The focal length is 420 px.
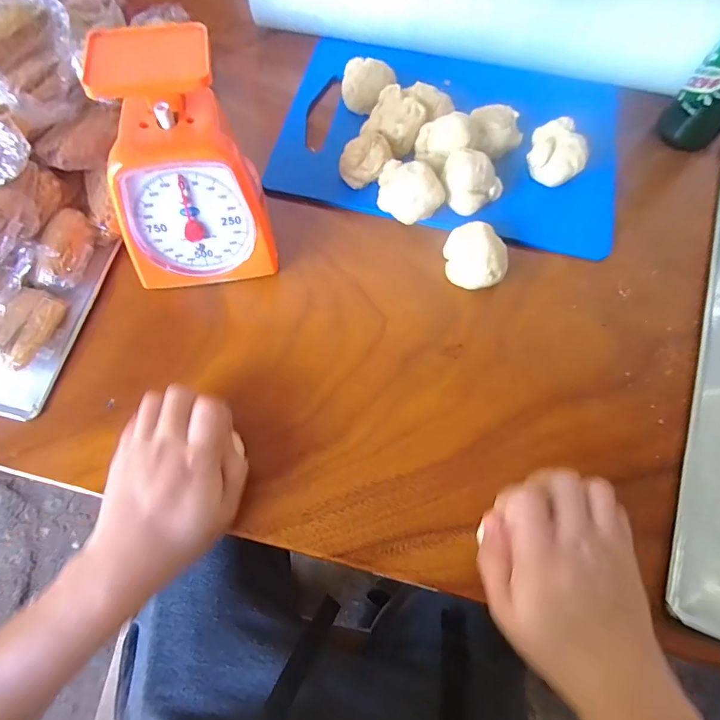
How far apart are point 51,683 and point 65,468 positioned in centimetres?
14.3

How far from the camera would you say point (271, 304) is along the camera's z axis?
378 millimetres

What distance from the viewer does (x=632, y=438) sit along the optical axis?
348 mm

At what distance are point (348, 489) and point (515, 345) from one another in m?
0.190

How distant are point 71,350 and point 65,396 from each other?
39 mm

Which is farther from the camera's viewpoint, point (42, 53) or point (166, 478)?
point (42, 53)

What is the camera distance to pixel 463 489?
1.044 ft

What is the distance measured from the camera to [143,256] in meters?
0.346

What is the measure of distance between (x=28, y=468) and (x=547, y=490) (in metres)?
0.373

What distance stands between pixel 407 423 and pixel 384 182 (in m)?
0.226

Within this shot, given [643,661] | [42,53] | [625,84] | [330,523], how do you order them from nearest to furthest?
[643,661]
[330,523]
[42,53]
[625,84]

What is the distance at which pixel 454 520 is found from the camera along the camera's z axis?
31.0 centimetres

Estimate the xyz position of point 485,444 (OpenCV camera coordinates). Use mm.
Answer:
(95, 68, 332)

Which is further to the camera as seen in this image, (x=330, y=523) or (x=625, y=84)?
(x=625, y=84)

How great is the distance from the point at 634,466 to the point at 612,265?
0.622ft

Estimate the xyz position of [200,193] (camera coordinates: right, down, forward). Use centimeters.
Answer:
(-12.3, -12.4, 31.9)

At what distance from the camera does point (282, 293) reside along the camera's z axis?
383mm

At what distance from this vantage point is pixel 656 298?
0.411 metres

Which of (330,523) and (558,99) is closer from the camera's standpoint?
(330,523)

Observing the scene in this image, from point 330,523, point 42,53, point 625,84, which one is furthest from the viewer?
point 625,84

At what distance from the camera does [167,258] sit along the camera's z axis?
0.355 metres

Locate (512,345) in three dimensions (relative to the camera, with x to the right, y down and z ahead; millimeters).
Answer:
(128, -10, 380)

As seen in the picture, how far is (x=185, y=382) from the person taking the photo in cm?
34.1
